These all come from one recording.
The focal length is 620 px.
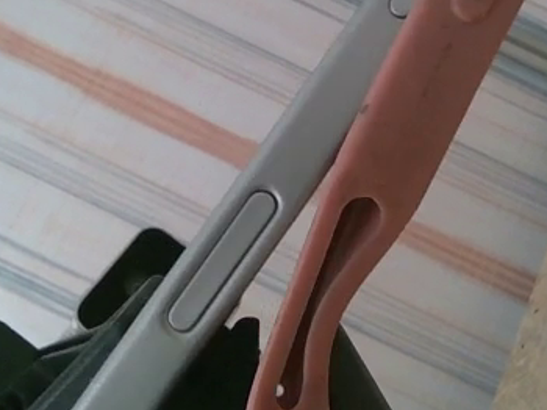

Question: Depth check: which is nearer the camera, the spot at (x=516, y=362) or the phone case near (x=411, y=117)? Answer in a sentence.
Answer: Depth-wise, of the spot at (x=516, y=362) and the phone case near (x=411, y=117), the nearer is the phone case near (x=411, y=117).

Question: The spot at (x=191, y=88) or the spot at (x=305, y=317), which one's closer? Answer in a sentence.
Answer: Of the two, the spot at (x=305, y=317) and the spot at (x=191, y=88), the one nearest the camera is the spot at (x=305, y=317).

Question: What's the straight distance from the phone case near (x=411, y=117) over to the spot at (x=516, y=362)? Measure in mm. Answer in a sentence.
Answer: As the crow flies, the phone case near (x=411, y=117) to the spot at (x=516, y=362) is 600 millimetres.

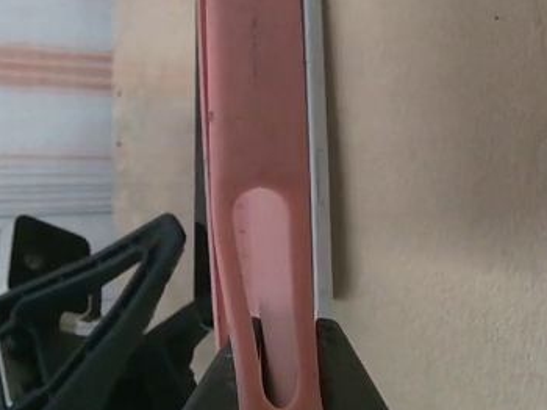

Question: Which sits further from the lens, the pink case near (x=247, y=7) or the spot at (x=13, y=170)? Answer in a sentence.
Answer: Of the spot at (x=13, y=170) and the pink case near (x=247, y=7), the camera is farther from the spot at (x=13, y=170).

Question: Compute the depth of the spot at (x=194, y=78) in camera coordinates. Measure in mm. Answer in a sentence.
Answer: The spot at (x=194, y=78) lies at roughly 318 millimetres from the camera.

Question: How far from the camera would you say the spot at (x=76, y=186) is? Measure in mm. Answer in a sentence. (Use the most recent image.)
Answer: The z-distance from the camera to the spot at (x=76, y=186) is 514 millimetres.

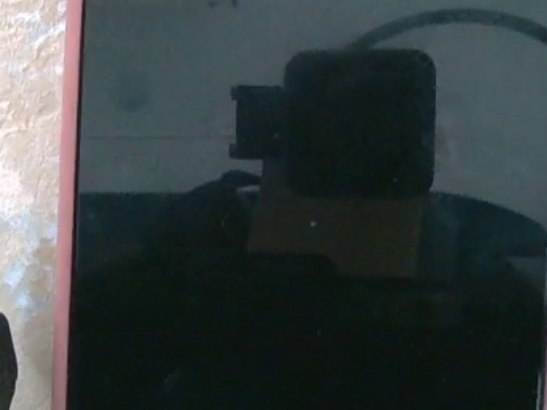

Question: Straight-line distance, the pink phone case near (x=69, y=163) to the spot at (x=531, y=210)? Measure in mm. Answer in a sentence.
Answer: A straight line from the pink phone case near (x=69, y=163) to the spot at (x=531, y=210) would be 67 millimetres long.

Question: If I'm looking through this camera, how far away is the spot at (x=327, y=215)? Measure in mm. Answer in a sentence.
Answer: The spot at (x=327, y=215) has a depth from the camera of 89 millimetres.

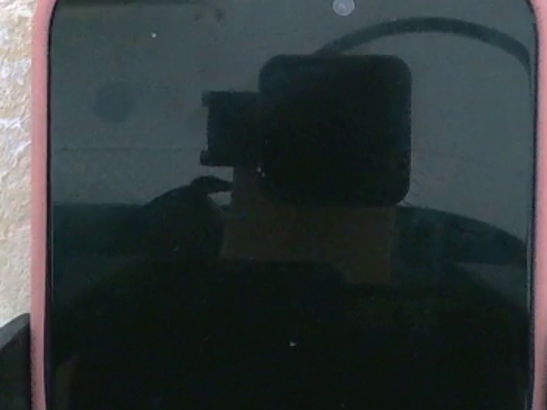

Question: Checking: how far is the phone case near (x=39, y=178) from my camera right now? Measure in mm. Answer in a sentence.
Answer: The distance between the lens and the phone case near (x=39, y=178) is 90 millimetres.

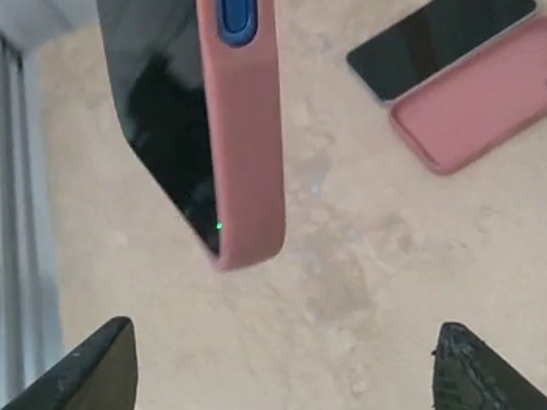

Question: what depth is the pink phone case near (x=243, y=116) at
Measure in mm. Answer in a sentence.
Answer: From where the picture was taken, the pink phone case near (x=243, y=116) is about 87 millimetres away.

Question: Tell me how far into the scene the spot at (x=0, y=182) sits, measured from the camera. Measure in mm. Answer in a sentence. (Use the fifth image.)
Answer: The photo places the spot at (x=0, y=182) at a depth of 569 millimetres.

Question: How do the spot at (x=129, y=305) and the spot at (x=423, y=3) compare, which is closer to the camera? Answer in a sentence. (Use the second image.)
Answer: In the comparison between the spot at (x=129, y=305) and the spot at (x=423, y=3), the closer to the camera is the spot at (x=423, y=3).

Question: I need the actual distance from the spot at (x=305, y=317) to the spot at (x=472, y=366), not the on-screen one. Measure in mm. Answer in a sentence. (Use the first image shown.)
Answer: Measured in 3D, the distance from the spot at (x=305, y=317) to the spot at (x=472, y=366) is 667 millimetres.

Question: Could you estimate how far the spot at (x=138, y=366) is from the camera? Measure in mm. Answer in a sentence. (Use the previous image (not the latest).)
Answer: Relative to the camera, the spot at (x=138, y=366) sits at a depth of 90 millimetres.

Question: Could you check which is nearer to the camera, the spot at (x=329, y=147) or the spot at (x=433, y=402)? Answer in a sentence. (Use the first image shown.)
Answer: Comparing the spot at (x=329, y=147) with the spot at (x=433, y=402), the nearer to the camera is the spot at (x=329, y=147).

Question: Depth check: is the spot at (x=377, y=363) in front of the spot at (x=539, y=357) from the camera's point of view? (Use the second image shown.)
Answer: no

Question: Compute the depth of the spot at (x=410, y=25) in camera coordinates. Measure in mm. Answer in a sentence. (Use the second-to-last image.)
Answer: The scene depth at the spot at (x=410, y=25) is 84 millimetres.

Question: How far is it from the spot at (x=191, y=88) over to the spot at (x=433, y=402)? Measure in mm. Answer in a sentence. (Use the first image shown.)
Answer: The vector from the spot at (x=191, y=88) to the spot at (x=433, y=402) has a length of 432 millimetres.

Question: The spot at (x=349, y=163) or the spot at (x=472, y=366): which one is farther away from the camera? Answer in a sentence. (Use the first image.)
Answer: Between the spot at (x=349, y=163) and the spot at (x=472, y=366), the greater distance from the camera belongs to the spot at (x=472, y=366).

